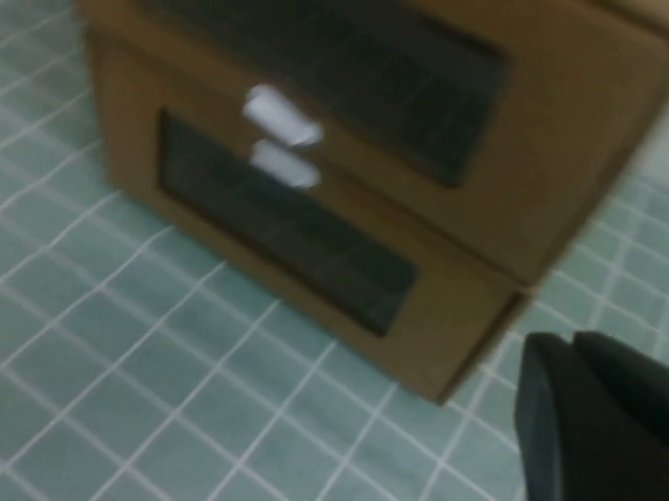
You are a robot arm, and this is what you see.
| nearer to lens (the spot at pixel (512, 128) / the spot at pixel (68, 34)) | The spot at pixel (512, 128) |
| closer one (the spot at pixel (613, 302), the spot at pixel (437, 395)) | The spot at pixel (437, 395) |
| true distance the spot at pixel (512, 128) to the spot at pixel (437, 395) | 0.202 m |
| the spot at pixel (159, 82) depth from viewpoint | 0.367 m |
| the spot at pixel (452, 460) camera depth | 0.399 m |
| the spot at pixel (128, 98) depth estimate | 0.393 m |
| Euclidean the spot at pixel (159, 82)–the spot at pixel (128, 98) | 0.038 m |
